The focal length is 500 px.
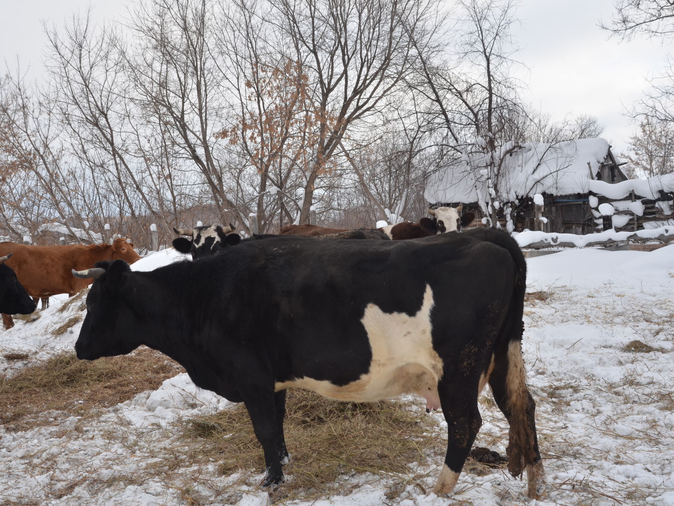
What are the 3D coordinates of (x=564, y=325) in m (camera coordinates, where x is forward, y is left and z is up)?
(7.04, -3.14, -1.00)

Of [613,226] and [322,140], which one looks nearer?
[322,140]

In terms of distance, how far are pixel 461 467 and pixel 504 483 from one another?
0.45 meters

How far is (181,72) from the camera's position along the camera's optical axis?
15928mm

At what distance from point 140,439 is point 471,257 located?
3.37 m

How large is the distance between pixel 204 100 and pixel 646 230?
12.9 m

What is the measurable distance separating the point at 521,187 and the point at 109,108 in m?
16.3

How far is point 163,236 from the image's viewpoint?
1097 inches

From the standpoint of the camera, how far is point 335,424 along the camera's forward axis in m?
4.52

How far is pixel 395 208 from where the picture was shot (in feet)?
101

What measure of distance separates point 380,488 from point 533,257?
11134 mm

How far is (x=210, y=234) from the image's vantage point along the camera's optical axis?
8.48m

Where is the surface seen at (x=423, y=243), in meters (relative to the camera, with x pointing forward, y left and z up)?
(3.28, -0.56, 0.06)

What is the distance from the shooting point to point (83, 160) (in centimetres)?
1990

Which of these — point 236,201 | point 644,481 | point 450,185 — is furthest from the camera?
point 450,185

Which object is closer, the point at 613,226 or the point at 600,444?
the point at 600,444

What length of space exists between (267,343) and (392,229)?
7658 mm

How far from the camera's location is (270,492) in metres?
3.45

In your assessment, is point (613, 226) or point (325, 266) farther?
point (613, 226)

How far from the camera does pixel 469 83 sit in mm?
19552

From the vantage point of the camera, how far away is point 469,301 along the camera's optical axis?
3.01 meters

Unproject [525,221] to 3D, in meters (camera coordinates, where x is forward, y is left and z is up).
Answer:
(24.45, -9.06, 1.52)

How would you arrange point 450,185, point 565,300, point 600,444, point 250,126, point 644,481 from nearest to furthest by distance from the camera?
point 644,481 → point 600,444 → point 565,300 → point 250,126 → point 450,185
